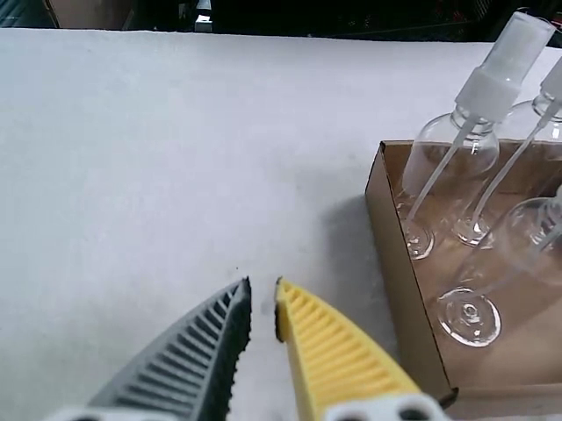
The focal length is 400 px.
Q: Check: the spot at [282, 74] nearer than 30 inches to camera? (Y/N)
A: Y
Q: I need to know which is nearer the camera, the spot at [549, 245] or the spot at [431, 316].
A: the spot at [549, 245]
Q: please estimate depth for the spot at [58, 197]
A: 11.2 inches
Q: Camera-to-spot at [133, 350] range?
A: 8.8 inches
Q: When you look at this photo, can you tell me which of the two, the spot at [89, 248] or the spot at [318, 183], is positioned farther away from the camera that took it?
A: the spot at [318, 183]
Q: How far is the spot at [549, 245] located from the spot at [431, 316]?
A: 3.4 inches
Q: I'm wondering how far the spot at [58, 197] is from the spot at [133, 350].
A: 5.2 inches
